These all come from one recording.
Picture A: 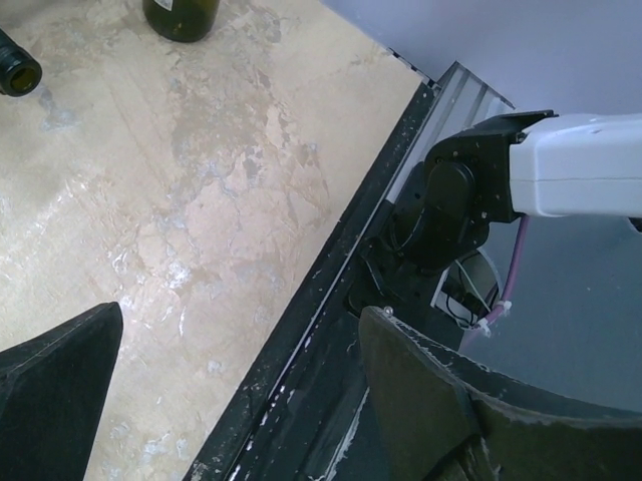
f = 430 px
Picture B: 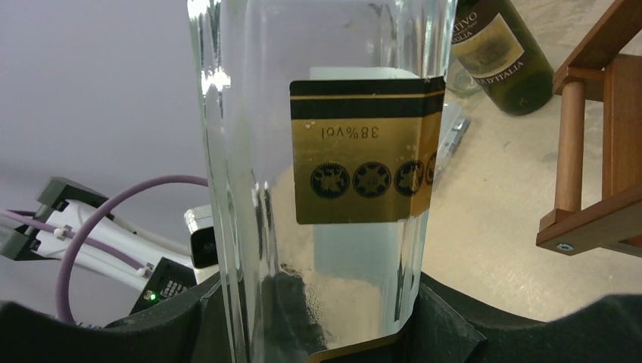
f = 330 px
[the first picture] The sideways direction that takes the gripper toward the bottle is left.
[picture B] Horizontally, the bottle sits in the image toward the right.
